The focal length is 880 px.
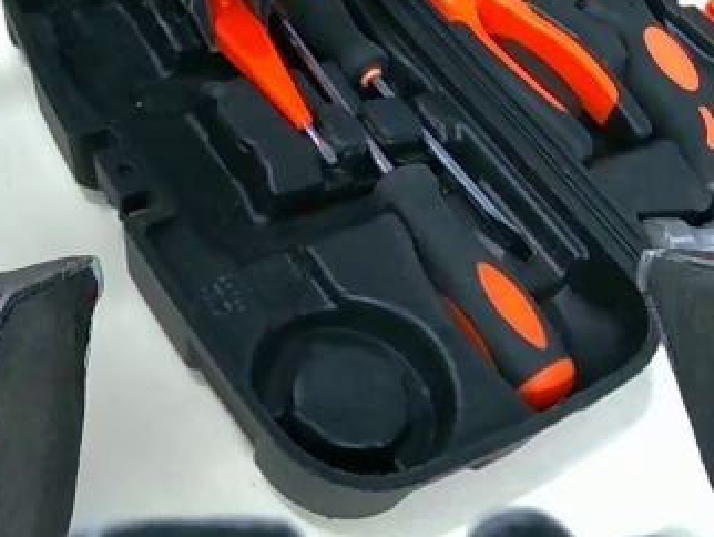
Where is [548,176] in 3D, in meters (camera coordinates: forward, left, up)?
(0.300, -0.065, 0.031)

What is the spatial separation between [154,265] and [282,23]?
12.9 centimetres

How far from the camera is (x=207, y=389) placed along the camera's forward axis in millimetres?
245

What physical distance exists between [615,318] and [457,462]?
0.085m

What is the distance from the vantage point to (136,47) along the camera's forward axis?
1.006 feet

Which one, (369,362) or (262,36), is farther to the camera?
(262,36)

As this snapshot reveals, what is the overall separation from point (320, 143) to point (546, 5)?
5.46 inches

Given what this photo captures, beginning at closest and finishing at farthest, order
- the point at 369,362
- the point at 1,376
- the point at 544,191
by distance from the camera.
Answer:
the point at 1,376 → the point at 369,362 → the point at 544,191

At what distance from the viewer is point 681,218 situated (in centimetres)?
31.5

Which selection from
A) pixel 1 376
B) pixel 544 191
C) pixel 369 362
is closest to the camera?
pixel 1 376

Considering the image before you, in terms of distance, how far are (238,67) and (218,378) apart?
0.409 feet

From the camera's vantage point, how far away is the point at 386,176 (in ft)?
0.946

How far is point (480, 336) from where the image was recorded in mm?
262

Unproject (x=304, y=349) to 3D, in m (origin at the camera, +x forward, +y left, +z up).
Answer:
(0.249, 0.015, -0.023)

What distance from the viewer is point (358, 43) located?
1.061 ft

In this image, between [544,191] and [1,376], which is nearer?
[1,376]

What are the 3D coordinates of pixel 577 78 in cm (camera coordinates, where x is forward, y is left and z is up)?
(33.7, -8.4, 7.3)

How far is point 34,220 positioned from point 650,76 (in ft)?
0.788

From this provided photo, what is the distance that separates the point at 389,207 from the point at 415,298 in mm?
36

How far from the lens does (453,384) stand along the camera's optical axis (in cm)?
24.7

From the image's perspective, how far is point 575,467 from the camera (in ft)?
0.863

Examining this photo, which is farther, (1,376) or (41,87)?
(41,87)

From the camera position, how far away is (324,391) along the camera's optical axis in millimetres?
239
